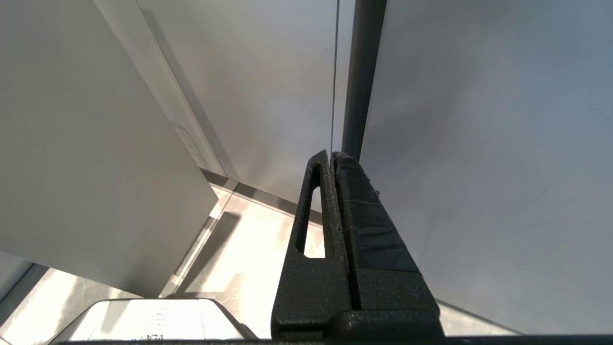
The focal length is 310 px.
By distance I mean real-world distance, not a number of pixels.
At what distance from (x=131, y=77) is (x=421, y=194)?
465 mm

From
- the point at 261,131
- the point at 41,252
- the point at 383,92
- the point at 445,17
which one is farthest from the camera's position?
the point at 261,131

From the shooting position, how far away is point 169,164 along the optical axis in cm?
63.8

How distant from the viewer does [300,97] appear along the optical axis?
47.5 cm

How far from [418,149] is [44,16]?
0.444 meters

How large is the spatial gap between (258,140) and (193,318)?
36.6 centimetres

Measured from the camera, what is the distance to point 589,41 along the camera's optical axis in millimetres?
195

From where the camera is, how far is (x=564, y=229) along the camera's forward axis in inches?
13.63

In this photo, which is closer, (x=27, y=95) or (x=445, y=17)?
(x=445, y=17)

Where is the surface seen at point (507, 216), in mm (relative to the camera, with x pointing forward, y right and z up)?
(369, 243, -52)

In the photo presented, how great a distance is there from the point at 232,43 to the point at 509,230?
449 millimetres

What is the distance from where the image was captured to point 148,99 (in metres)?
0.525

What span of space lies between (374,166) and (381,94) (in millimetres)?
122

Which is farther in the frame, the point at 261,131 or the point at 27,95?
the point at 261,131

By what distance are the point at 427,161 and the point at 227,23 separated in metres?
0.309

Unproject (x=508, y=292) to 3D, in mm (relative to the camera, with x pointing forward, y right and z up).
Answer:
(536, 356, -208)

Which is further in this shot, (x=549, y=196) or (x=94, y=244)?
(x=94, y=244)

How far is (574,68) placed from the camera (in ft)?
0.692

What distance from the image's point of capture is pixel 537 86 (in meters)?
0.231

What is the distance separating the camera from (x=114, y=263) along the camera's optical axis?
0.604m

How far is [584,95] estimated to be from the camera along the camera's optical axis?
0.222m

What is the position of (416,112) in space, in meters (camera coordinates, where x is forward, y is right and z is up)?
(0.302, 0.108, 0.059)

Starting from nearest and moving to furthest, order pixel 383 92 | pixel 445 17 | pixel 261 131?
pixel 445 17 → pixel 383 92 → pixel 261 131
